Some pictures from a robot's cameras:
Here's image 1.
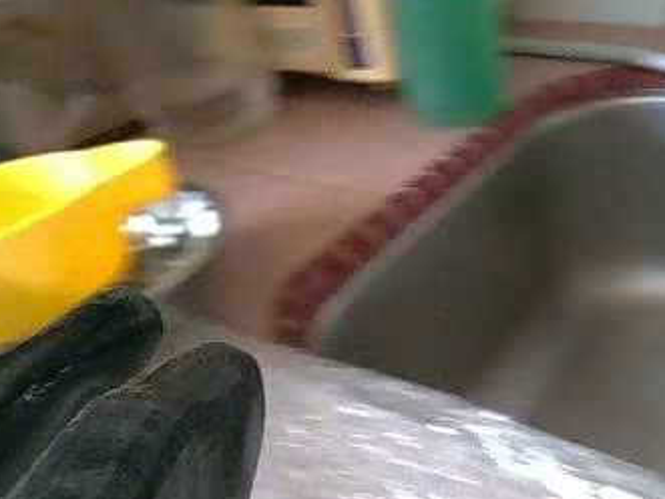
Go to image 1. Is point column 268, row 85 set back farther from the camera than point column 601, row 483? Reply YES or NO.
YES.
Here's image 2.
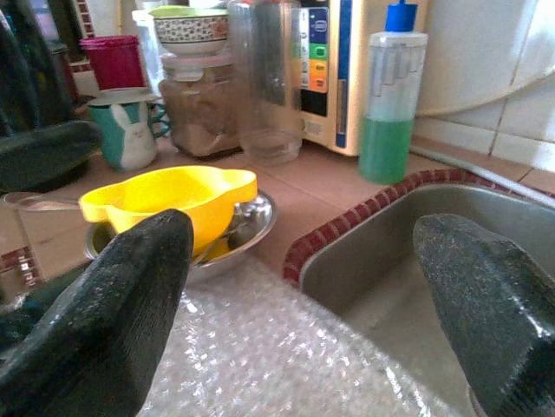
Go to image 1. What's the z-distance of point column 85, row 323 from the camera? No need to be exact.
Its depth is about 145 mm.
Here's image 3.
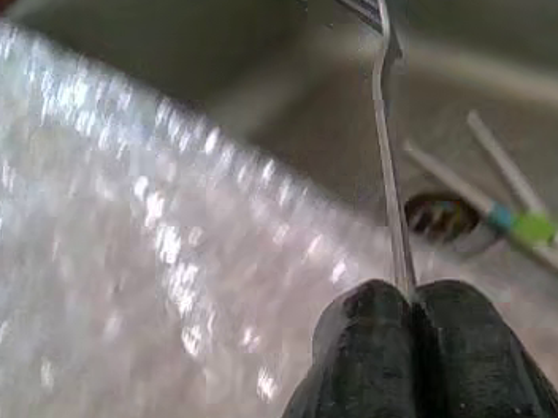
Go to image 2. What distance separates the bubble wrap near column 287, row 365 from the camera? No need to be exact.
The bubble wrap near column 287, row 365 sits about 204 mm away.
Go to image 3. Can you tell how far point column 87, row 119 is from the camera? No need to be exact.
Its depth is about 194 mm.
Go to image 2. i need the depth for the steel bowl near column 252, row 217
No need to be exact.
The depth is 301 mm.
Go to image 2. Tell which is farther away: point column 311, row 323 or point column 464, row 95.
Probably point column 464, row 95.
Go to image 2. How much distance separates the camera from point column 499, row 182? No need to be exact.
Looks like 421 mm.
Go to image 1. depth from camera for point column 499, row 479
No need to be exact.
Somewhere near 207 mm.
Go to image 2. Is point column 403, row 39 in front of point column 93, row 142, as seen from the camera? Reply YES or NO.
NO.
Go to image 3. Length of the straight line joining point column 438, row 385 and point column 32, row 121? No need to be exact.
164 mm
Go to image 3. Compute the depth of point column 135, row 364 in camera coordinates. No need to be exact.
Roughly 132 mm from the viewpoint.
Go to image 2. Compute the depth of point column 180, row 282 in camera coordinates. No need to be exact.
I'd say 90 mm.
